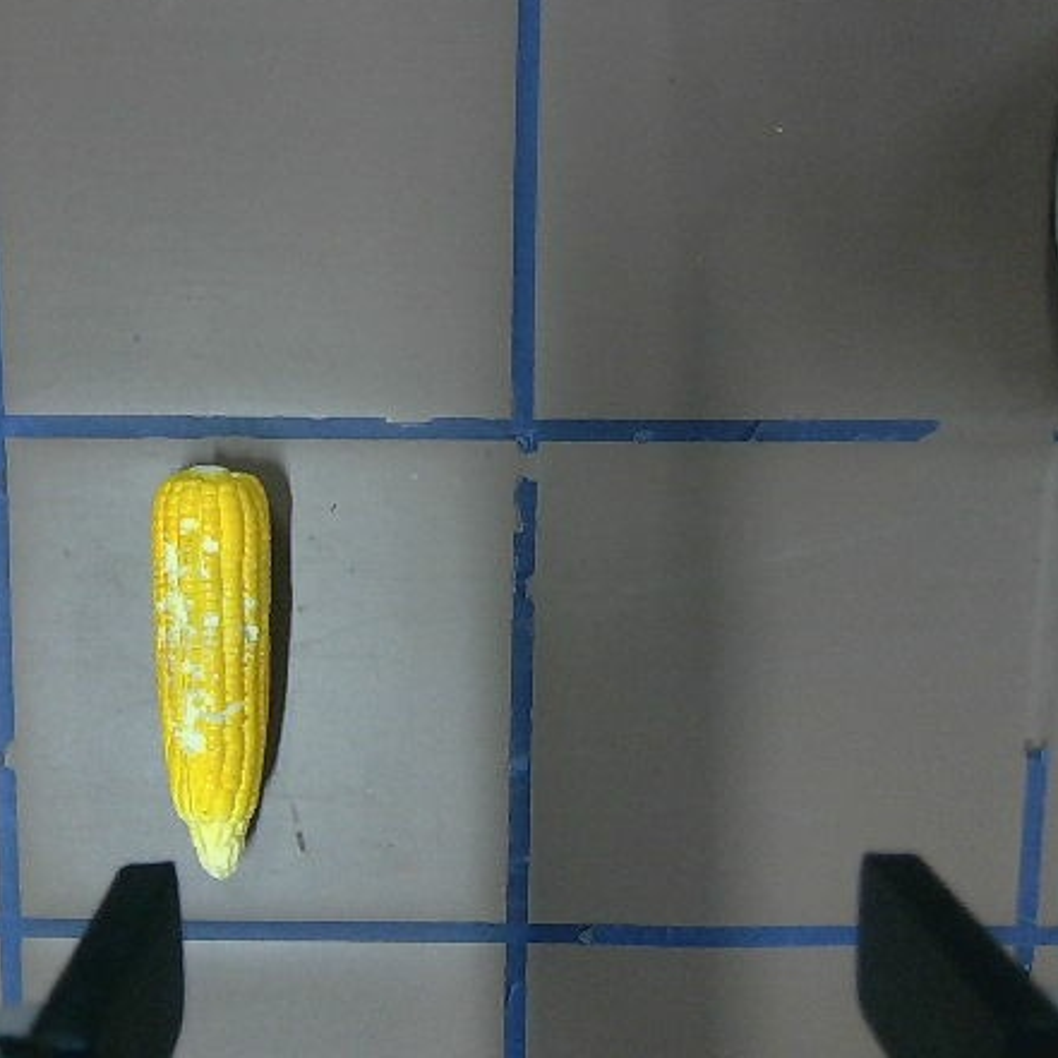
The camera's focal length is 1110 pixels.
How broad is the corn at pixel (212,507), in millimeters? 47 mm.
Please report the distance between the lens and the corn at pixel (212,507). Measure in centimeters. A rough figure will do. 46 cm.
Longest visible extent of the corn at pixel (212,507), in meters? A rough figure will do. 0.19 m.
